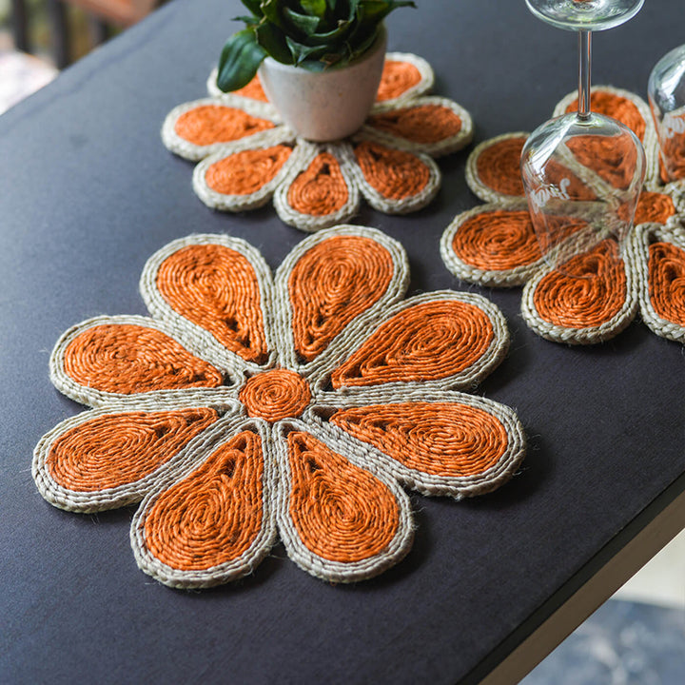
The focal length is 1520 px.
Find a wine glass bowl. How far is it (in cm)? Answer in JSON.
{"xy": [581, 183], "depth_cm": 113.7}
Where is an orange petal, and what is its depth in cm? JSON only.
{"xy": [429, 435], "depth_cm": 104.8}
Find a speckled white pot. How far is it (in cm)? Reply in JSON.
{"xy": [325, 93], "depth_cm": 121.5}
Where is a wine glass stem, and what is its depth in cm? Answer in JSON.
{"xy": [584, 72], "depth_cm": 110.5}
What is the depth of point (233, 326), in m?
1.135
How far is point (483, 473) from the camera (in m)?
1.020
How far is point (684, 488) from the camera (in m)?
1.035
